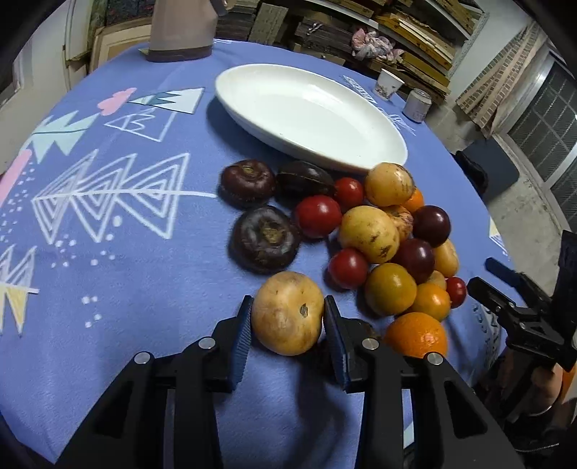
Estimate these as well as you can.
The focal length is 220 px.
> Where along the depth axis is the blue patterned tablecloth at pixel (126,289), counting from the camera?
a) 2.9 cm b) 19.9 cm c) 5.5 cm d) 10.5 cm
d
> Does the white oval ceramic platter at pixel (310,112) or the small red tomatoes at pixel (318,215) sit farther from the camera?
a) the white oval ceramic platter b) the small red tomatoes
a
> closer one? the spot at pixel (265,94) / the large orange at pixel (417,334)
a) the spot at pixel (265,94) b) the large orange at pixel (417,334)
b
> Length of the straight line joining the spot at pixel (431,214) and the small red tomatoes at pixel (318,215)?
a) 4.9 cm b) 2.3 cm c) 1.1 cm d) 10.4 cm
d
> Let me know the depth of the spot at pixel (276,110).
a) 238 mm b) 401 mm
a
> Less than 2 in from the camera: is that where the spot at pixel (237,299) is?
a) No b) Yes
a
